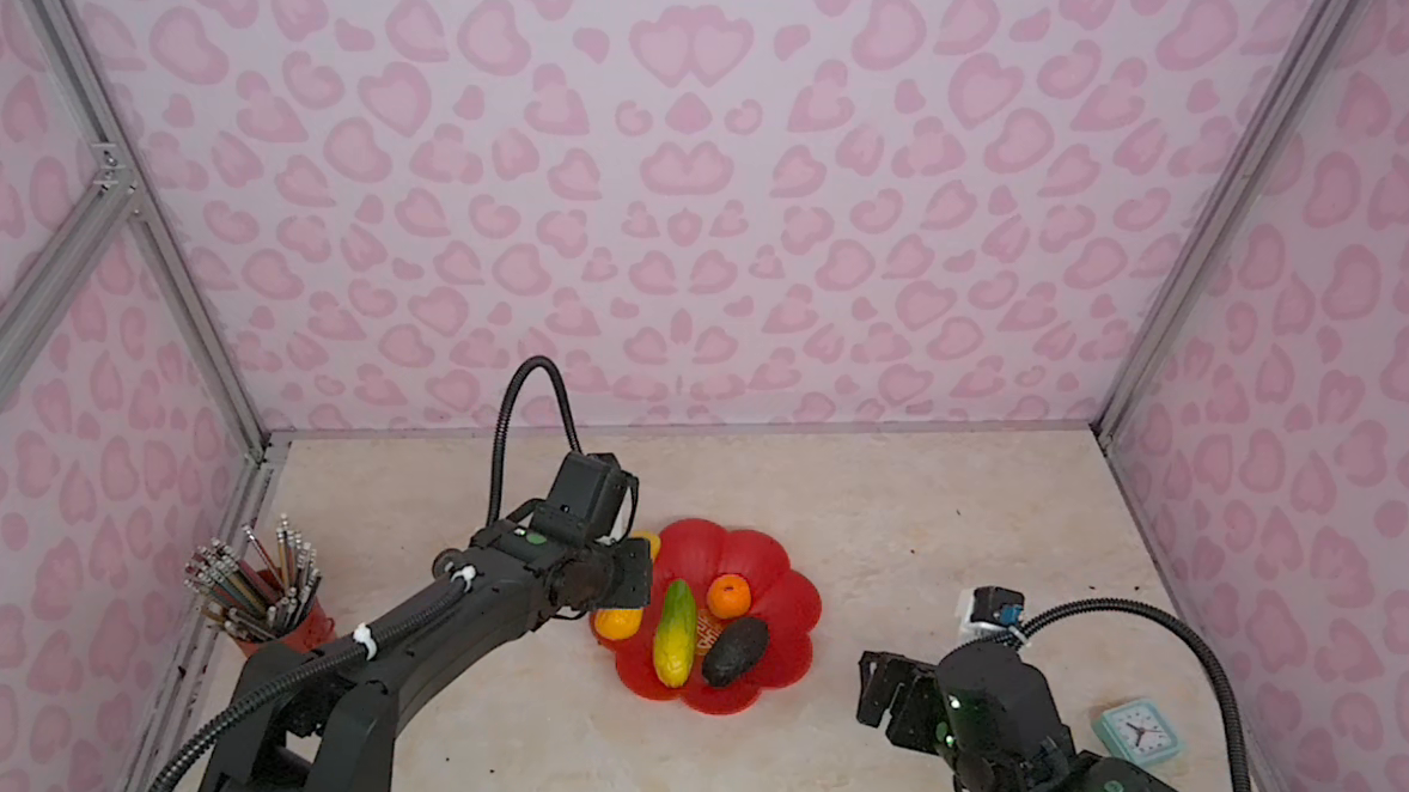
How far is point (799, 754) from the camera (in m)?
0.939
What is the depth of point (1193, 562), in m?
1.109
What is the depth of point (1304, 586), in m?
0.940
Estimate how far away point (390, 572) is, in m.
1.100
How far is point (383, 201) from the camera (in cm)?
100.6
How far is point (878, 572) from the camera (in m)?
1.087
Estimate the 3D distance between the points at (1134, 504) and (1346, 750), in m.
0.410
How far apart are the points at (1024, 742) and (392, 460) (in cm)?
88.7
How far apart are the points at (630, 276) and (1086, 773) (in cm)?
73.9
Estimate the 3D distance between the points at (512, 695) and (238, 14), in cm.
73.6
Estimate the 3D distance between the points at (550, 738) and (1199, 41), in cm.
95.6
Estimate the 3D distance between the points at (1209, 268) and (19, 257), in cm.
125.7
